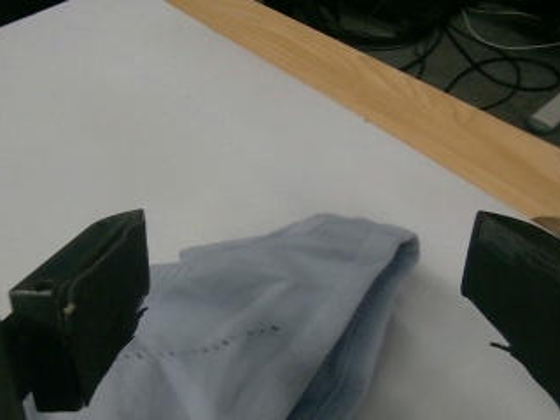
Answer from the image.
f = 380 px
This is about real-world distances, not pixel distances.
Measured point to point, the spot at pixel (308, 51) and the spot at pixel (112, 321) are 0.378 metres apart.
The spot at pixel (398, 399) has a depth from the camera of 0.181 metres.
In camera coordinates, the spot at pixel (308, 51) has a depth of 0.396 metres.
